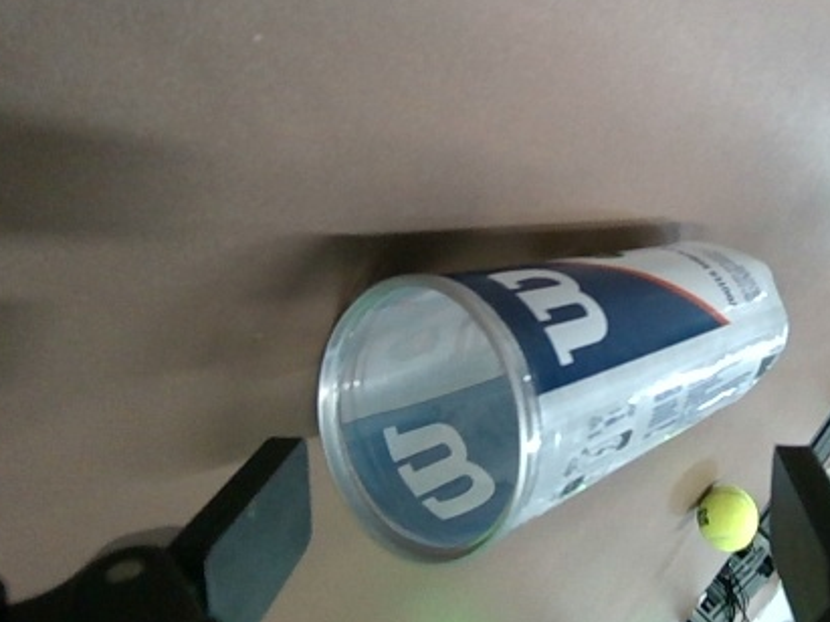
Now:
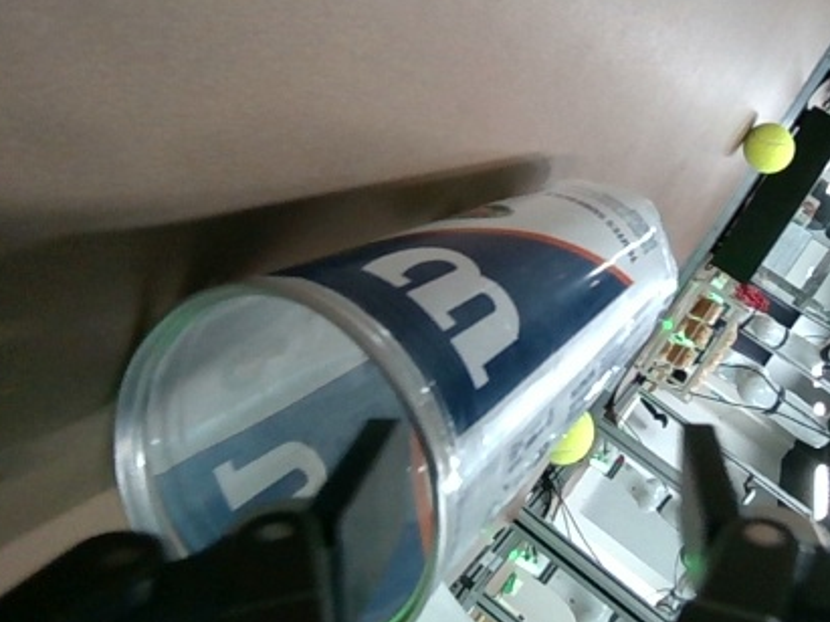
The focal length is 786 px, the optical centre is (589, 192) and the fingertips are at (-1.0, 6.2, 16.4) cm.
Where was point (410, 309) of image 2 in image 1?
[517, 304]
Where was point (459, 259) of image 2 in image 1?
[564, 279]
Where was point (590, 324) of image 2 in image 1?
[677, 346]
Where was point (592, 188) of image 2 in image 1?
[708, 248]
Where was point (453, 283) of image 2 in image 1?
[555, 293]
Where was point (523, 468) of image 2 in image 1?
[602, 442]
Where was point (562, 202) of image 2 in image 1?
[672, 254]
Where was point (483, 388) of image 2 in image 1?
[567, 367]
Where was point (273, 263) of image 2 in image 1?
[432, 271]
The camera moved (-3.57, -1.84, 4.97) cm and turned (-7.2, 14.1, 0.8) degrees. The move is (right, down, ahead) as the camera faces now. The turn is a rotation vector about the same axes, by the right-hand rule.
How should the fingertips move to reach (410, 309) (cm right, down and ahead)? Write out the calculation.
In image 1: (517, 304)
Lens distortion: small
Without the rotation = (517, 304) rotated by (7.2, -14.1, -0.8) degrees = (316, 210)
Shift in y = 210 - 309 = -99 px
Pixels from centre = 210 - 192 = 18 px
Depth = (focal length * move down - pixels from centre * move ahead) / shift = (786 * (-1.84) - 18 * 4.97) / (-99) = (-1446.24 - 89.46) / (-99) = -1535.7 / (-99) = 15.5 cm
Right of the camera = (x - centre x) * depth / focal length = (410 - 589) * 15.5 / 786 = -3.5 cm
Down from the camera = (y - centre y) * depth / focal length = (309 - 192) * 15.5 / 786 = 2.3 cm
From the fingertips = (right, down, depth) - fingertips = (-3.5, 2.3, 15.5) - (-1.0, 6.2, 16.4) = (-2.5, -3.9, -0.9) cm
Would closing now pinch that exact spot? no
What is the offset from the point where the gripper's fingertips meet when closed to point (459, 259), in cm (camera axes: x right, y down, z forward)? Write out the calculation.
In image 1: (564, 279)
Lens distortion: small
Without the rotation = (564, 279) rotated by (7.2, -14.1, -0.8) degrees = (366, 183)
Shift in x = 366 - 459 = -93 px
Pixels from centre = 366 - 589 = -223 px
Depth = (focal length * move right - pixels from centre * move ahead) / shift = (786 * (-3.57) - (-223) * 4.97) / (-93) = (-2806.02 - (-1108.31)) / (-93) = -1697.71 / (-93) = 18.3 cm
Right of the camera = (x - centre x) * depth / focal length = (459 - 589) * 18.3 / 786 = -3.0 cm
Down from the camera = (y - centre y) * depth / focal length = (259 - 192) * 18.3 / 786 = 1.6 cm
From the fingertips = (right, down, depth) - fingertips = (-3.0, 1.6, 18.3) - (-1.0, 6.2, 16.4) = (-2.0, -4.6, 1.9) cm
Would closing now pinch that exact spot? no
